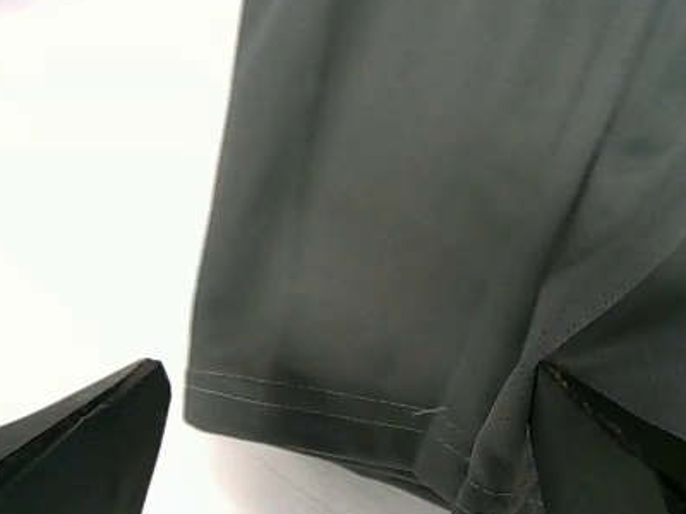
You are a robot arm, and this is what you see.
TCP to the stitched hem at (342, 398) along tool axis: 22mm
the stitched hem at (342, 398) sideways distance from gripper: left by 3mm
